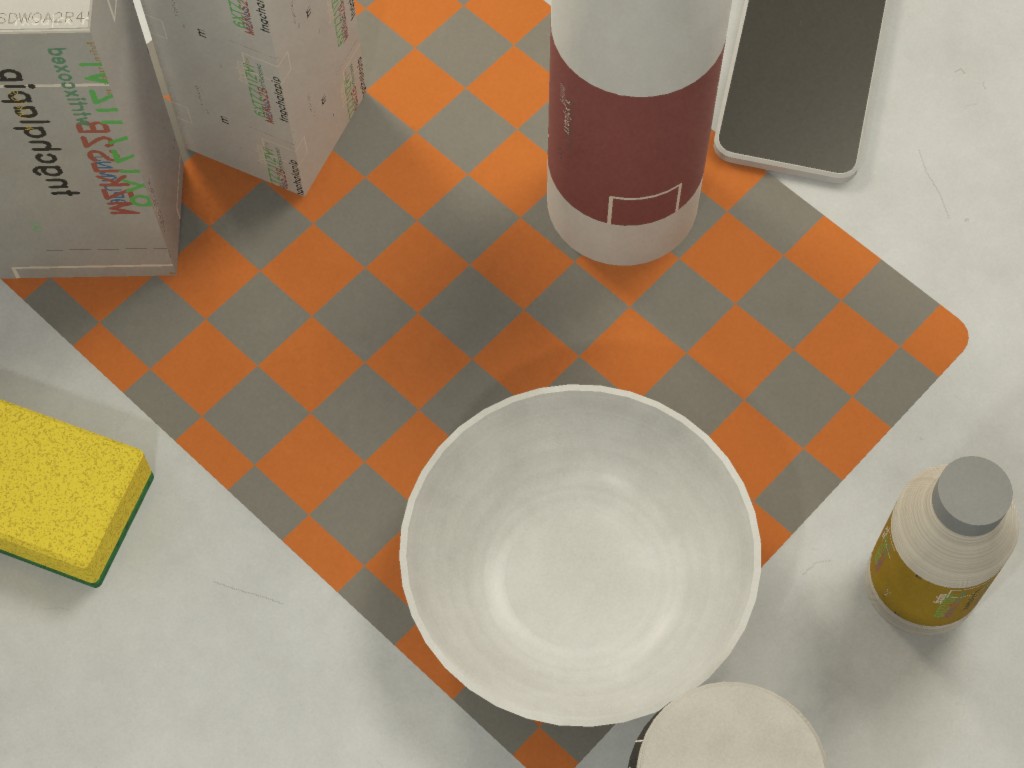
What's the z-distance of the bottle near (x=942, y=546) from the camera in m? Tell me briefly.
Maybe 0.777 metres.
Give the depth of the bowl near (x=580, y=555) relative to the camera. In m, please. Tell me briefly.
Depth: 0.869 metres.
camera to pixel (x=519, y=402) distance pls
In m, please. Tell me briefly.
Close to 0.859 metres.
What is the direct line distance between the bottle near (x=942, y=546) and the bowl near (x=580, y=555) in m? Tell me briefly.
Around 0.172 metres, point to point.
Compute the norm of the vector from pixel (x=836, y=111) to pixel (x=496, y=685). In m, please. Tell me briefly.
About 0.350 metres, straight-line.
